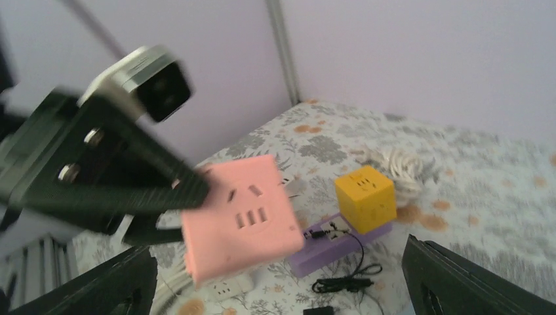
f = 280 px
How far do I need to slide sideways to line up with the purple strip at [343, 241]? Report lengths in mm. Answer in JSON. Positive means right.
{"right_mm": 78}
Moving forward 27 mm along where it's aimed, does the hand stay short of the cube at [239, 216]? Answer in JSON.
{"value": true}
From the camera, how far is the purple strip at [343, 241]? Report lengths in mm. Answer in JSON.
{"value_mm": 379}
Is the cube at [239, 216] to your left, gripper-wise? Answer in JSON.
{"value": true}
